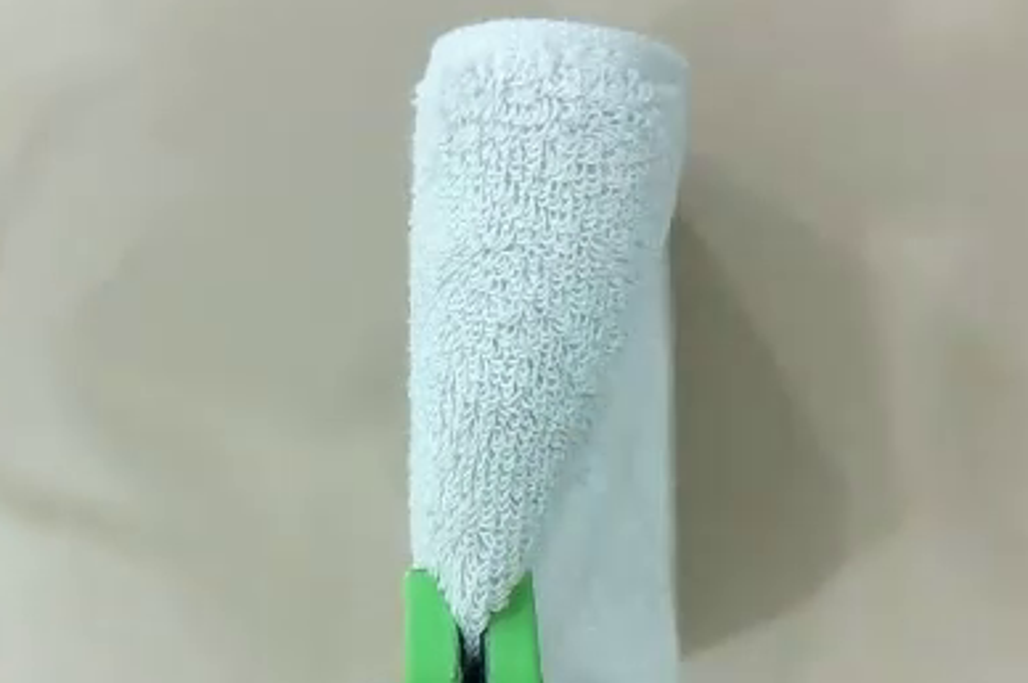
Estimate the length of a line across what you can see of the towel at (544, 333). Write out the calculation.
Actual size: about 9.0 cm
Edges: (539, 613), (551, 23)
Size in pixels = sqrt((551 - 539)^2 + (613 - 23)^2) = 590 px
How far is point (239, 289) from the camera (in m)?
0.364
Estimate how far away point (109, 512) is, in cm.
41.8
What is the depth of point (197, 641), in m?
0.407
